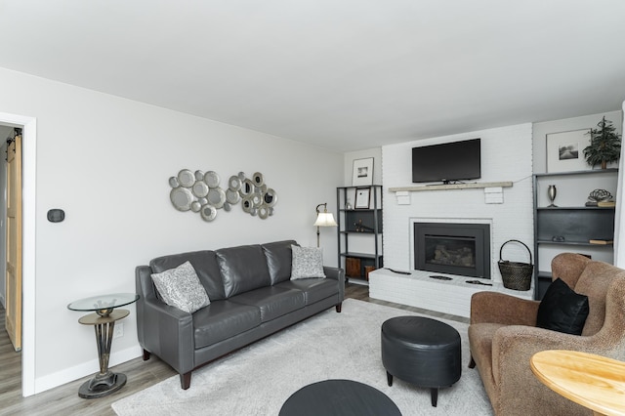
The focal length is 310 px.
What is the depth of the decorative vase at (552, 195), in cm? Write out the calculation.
Edge pixels: (552, 184), (552, 207)
Actual size ~ 28.8 cm
Size in pixels = 207 - 184 = 23 px
Distance from the camera = focal length * actual size / size in pixels = 310 * 28.8 / 23 = 388.2 cm
